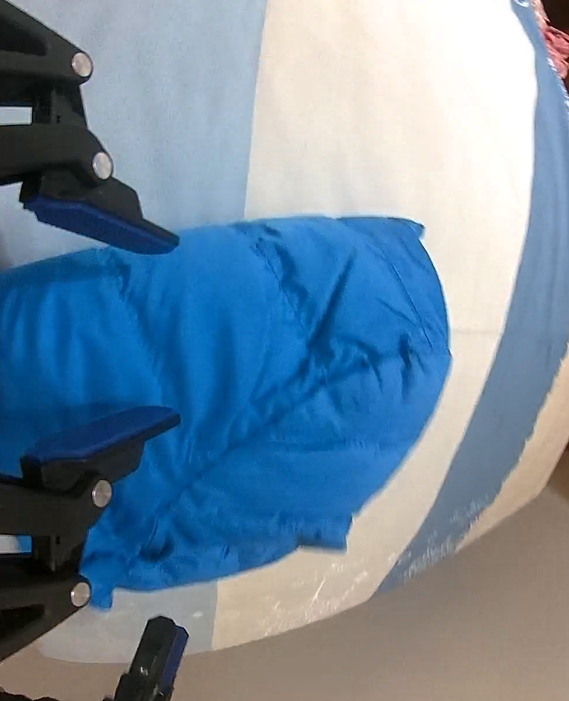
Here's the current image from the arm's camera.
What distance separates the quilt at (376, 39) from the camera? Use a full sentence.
The depth of the quilt at (376, 39) is 0.190m.
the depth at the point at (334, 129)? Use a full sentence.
In camera coordinates, the point at (334, 129) has a depth of 0.213m.
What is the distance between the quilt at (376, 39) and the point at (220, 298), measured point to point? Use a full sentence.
From the quilt at (376, 39) to the point at (220, 298) it is 0.239m.
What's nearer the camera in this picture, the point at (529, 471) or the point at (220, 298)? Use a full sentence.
When the point at (529, 471) and the point at (220, 298) are compared by distance to the camera, the closer is the point at (220, 298).
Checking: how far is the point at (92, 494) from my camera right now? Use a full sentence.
The point at (92, 494) sits 0.069m from the camera.
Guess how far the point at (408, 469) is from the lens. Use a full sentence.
The point at (408, 469) sits 0.404m from the camera.
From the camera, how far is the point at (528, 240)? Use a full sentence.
In camera coordinates, the point at (528, 240) has a depth of 0.337m.
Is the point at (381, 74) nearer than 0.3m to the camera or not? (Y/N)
Y
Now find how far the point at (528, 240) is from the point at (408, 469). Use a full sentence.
As the crow flies, the point at (408, 469) to the point at (528, 240) is 0.309m.
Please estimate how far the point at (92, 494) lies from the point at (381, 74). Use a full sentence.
The vector from the point at (92, 494) to the point at (381, 74) has a length of 0.300m.
